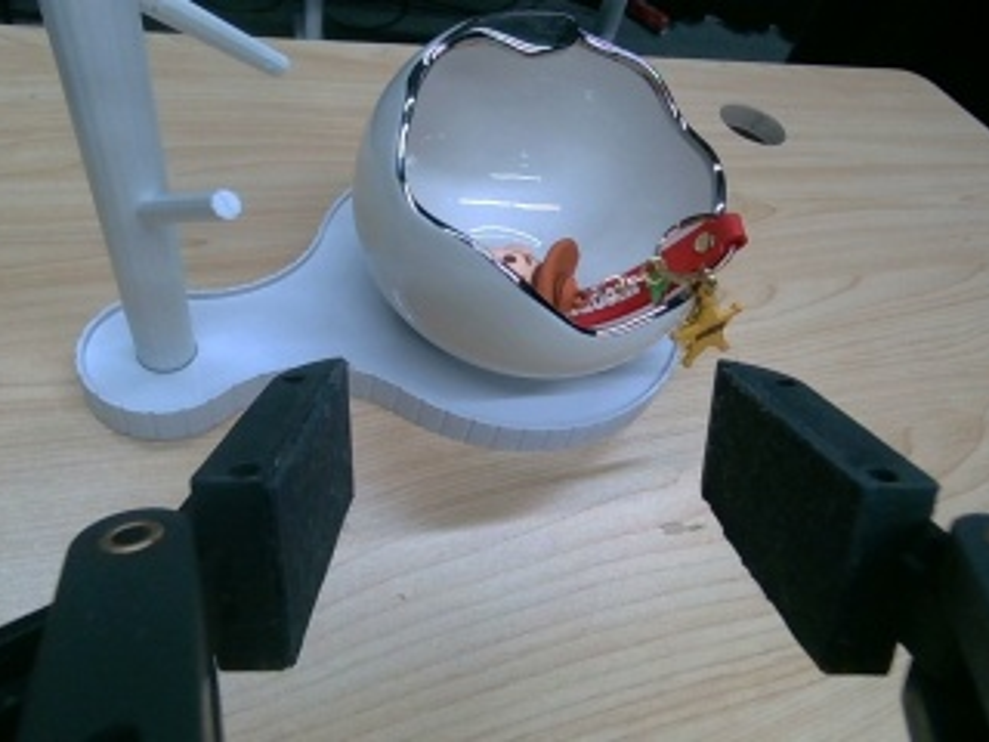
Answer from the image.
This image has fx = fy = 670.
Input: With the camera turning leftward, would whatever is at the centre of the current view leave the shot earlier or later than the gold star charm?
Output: later
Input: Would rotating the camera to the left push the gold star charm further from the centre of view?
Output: yes
